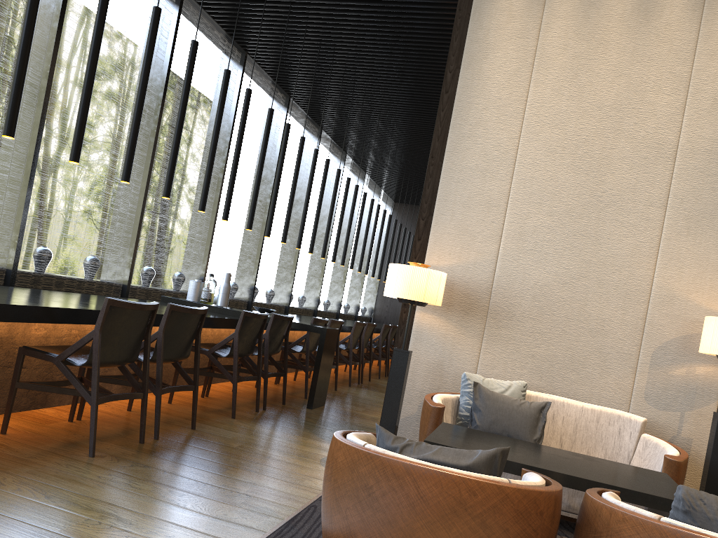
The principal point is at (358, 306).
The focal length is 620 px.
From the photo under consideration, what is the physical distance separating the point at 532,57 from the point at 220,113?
2690 millimetres

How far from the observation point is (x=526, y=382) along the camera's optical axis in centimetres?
403

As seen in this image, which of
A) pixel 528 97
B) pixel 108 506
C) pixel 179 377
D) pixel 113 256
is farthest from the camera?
pixel 113 256

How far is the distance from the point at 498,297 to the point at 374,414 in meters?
2.40

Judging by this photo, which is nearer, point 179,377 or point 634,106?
point 634,106

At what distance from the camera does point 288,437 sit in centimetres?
444

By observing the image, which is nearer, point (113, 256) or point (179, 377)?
point (179, 377)

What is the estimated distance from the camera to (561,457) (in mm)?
2761

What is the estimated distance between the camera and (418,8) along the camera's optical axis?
6010 millimetres

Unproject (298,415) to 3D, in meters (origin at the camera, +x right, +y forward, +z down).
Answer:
(-0.52, 5.31, 0.94)

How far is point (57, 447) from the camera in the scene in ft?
10.7

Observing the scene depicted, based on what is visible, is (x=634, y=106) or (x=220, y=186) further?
(x=220, y=186)

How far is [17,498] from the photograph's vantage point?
2507 mm

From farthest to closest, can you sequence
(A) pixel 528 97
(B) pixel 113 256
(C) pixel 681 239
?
(B) pixel 113 256
(A) pixel 528 97
(C) pixel 681 239

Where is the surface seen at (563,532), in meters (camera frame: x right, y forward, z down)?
(1.12, 3.40, 1.24)

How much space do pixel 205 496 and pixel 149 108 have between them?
489 centimetres

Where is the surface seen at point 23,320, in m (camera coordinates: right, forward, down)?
(-1.76, 3.26, 0.08)

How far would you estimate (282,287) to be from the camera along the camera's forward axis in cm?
1055

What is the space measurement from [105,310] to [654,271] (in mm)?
3228

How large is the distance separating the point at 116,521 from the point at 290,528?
28.3 inches

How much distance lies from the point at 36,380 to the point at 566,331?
3365 millimetres

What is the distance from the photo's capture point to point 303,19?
21.9 feet

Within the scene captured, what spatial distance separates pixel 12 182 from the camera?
5083mm
